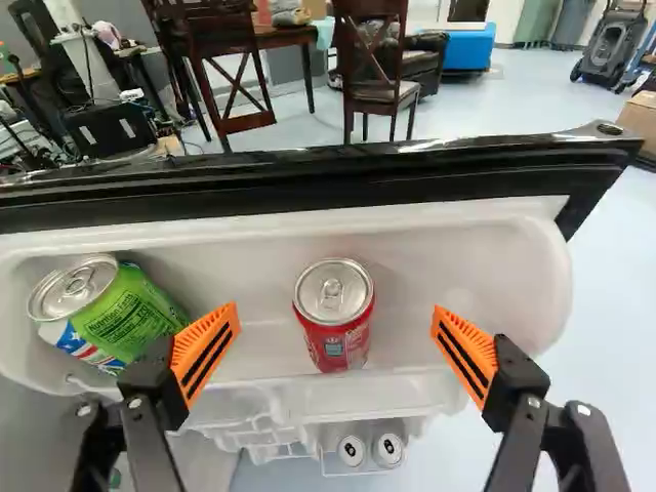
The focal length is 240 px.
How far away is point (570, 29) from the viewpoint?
15.475 feet

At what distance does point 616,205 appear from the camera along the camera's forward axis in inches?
54.00

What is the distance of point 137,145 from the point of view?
1.200 m

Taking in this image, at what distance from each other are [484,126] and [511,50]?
15.151 ft

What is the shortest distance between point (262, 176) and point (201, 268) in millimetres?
101

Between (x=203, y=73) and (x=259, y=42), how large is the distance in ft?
1.425

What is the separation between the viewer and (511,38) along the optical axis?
483.5 centimetres

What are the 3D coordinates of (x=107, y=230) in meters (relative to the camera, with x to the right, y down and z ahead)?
(-0.150, -0.016, 0.155)

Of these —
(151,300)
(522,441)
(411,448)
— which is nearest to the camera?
(522,441)

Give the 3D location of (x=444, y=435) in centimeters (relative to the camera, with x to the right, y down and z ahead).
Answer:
(29.1, 49.8, 67.4)

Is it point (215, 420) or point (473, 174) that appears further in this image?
point (215, 420)

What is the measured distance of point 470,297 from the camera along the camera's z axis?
219 millimetres

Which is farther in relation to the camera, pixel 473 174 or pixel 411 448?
pixel 411 448

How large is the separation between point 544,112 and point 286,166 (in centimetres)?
339.1

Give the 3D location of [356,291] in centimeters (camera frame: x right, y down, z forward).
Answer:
(1.1, 2.4, 16.3)

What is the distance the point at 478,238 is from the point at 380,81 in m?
1.653

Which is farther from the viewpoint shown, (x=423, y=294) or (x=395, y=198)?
(x=423, y=294)

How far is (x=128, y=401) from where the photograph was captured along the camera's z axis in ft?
0.319

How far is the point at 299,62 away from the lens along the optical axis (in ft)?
10.323

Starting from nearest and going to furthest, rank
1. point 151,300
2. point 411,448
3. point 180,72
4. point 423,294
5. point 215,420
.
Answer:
point 151,300
point 423,294
point 215,420
point 411,448
point 180,72

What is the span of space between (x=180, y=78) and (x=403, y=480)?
2.652 meters

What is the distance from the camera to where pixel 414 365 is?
20.5 cm

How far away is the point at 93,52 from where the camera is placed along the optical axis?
114.7 centimetres
